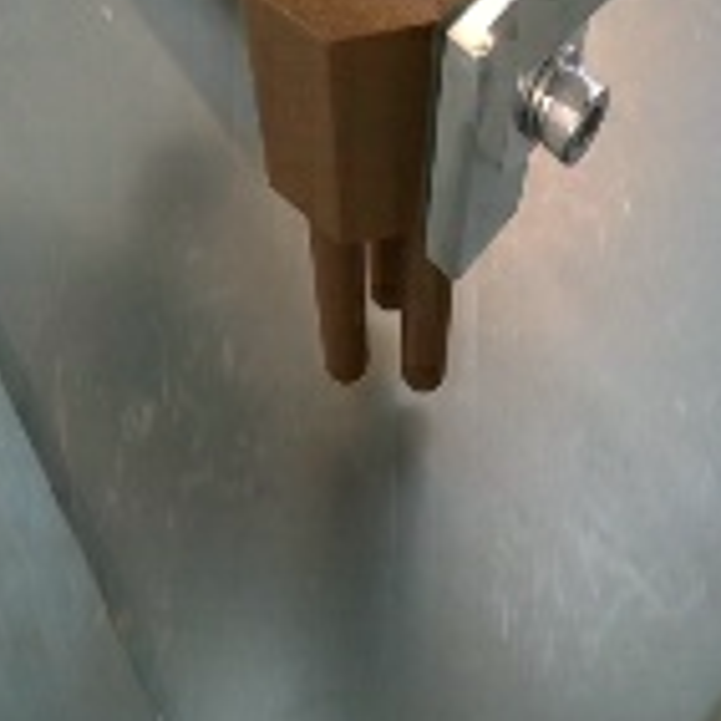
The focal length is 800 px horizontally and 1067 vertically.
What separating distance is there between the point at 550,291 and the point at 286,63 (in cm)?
13.2

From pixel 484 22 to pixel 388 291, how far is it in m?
0.085

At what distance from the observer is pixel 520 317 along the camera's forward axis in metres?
0.230

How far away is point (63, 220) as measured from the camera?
0.252 m

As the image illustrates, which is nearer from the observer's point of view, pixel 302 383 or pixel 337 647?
pixel 337 647

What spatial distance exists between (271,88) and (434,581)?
4.34 inches

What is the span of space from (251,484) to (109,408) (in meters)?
0.046

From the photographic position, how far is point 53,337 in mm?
235

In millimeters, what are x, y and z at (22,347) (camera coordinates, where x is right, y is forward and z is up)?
(-101, 234, 3)

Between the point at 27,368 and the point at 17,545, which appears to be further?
the point at 27,368

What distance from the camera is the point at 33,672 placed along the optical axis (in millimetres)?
168

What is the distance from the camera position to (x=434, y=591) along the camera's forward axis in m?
0.201

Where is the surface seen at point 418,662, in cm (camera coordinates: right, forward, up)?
(1.4, 19.4, -5.4)

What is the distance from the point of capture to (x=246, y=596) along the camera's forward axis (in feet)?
0.664

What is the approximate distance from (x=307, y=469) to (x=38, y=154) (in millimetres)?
131

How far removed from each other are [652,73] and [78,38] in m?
0.206

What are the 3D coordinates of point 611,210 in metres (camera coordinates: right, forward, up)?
(0.077, 0.244, 0.035)

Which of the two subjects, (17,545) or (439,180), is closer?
(439,180)

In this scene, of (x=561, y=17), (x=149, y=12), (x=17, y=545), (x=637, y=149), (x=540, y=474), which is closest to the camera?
(x=561, y=17)

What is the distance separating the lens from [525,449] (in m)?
0.214

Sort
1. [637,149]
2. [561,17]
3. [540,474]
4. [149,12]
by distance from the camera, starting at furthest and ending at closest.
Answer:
[149,12]
[637,149]
[540,474]
[561,17]

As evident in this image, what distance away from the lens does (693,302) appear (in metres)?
0.230

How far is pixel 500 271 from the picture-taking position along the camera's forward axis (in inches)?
9.32
